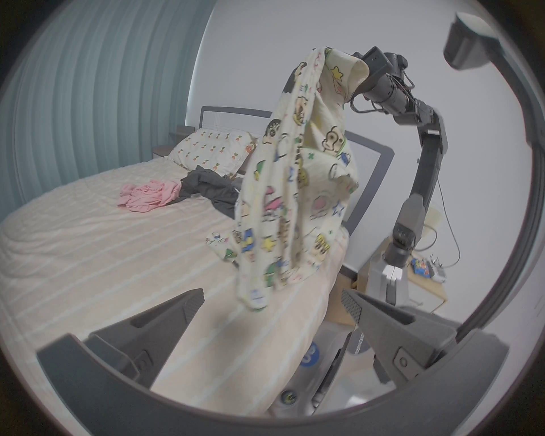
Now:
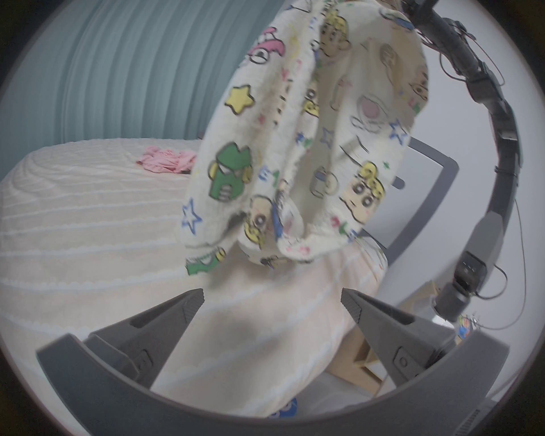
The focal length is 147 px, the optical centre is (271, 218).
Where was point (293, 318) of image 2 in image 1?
[297, 288]
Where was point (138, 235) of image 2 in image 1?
[173, 275]
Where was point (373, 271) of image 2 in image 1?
[339, 243]
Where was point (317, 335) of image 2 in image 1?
[314, 294]
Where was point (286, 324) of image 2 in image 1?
[294, 293]
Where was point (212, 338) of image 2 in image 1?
[260, 315]
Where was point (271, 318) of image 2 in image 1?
[285, 292]
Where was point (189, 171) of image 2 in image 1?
[173, 201]
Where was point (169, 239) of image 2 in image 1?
[198, 268]
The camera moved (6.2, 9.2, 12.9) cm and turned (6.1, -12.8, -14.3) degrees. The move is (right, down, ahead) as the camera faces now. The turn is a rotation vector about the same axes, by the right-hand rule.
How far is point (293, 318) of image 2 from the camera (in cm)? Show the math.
Same point in image 1: (297, 288)
Lens distortion: too large to triangulate
Estimated depth ~ 22.3 cm
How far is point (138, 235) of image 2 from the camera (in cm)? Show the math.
Same point in image 1: (173, 275)
Lens distortion: too large to triangulate
Estimated depth ~ 23.8 cm
